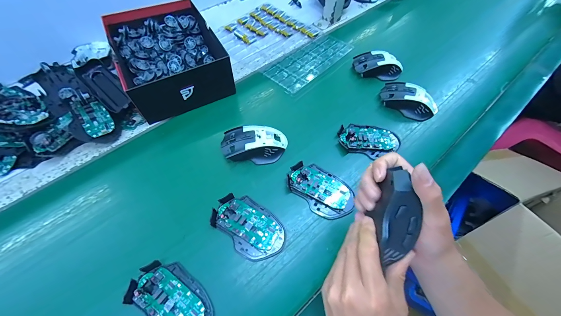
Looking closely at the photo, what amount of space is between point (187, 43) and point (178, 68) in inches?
2.81

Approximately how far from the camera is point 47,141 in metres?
0.392

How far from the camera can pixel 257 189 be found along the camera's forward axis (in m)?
0.401

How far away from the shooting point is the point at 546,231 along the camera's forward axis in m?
0.487

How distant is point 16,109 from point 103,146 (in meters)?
0.175

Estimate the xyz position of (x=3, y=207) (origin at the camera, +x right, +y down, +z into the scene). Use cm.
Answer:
(-43.6, 7.7, 37.2)

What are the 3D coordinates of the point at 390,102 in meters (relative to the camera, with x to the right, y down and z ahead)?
(0.227, -0.114, 0.487)

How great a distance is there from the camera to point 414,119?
0.479m

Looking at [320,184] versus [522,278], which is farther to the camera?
[522,278]

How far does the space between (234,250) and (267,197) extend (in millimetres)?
96

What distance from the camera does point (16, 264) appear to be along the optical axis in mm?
330

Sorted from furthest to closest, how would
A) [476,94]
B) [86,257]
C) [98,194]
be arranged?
[476,94] > [98,194] > [86,257]

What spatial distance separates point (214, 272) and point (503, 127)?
59.4 cm

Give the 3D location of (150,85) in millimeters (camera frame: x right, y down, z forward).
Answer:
(-224, -124, 406)

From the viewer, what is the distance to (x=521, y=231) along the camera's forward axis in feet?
1.722

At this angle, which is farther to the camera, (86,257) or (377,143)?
(377,143)

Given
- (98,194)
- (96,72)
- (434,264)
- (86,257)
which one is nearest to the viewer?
(434,264)

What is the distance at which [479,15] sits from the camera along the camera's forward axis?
0.814 meters

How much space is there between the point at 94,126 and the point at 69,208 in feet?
0.474

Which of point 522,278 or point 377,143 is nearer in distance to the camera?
point 377,143

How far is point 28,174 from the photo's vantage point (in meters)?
0.398

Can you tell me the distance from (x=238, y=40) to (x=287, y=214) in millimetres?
461

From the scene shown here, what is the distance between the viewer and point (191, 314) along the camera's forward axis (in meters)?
0.298
